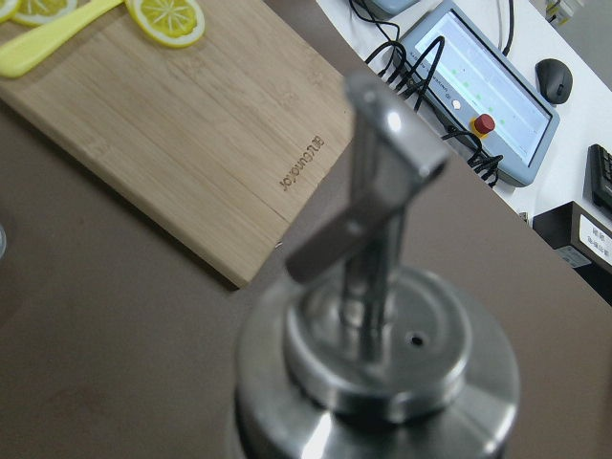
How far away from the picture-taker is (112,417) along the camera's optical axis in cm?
27.3

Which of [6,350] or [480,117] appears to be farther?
[480,117]

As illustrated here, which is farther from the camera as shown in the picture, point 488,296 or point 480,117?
point 480,117

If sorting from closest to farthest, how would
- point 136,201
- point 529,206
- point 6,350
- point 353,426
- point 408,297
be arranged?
point 353,426, point 408,297, point 6,350, point 136,201, point 529,206

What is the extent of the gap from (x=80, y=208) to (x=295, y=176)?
6.54 inches

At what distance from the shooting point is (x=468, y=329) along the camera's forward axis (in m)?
0.160

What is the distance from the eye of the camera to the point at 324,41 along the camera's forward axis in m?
0.466

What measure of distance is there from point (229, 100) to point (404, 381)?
0.293 meters

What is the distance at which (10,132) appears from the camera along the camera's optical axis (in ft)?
0.987

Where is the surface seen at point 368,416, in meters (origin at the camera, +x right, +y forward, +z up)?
(0.020, 0.143, -0.061)

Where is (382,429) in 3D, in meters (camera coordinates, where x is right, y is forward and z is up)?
(0.024, 0.143, -0.065)

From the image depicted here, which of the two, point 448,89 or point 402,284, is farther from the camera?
point 448,89

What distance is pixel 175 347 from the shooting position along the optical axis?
30.3 centimetres

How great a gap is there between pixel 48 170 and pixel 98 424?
0.559ft

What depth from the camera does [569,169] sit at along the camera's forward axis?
2.649ft

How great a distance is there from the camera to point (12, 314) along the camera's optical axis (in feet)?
0.876

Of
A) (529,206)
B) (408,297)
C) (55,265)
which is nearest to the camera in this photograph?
(408,297)

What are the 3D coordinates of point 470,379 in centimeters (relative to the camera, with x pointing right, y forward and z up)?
(5.6, 15.2, -5.2)

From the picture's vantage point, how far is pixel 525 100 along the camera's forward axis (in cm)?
75.8

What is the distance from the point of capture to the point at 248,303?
337 mm

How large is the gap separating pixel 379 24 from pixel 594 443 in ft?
2.012

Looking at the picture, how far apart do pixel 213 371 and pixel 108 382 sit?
67 millimetres

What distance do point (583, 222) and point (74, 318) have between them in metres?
0.668
